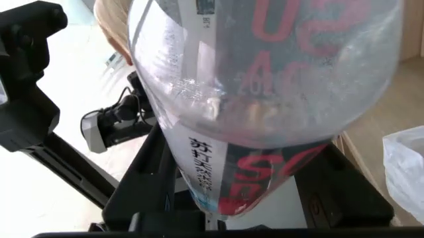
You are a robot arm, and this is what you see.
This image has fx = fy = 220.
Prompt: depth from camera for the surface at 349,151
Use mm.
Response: I'd estimate 615 millimeters.

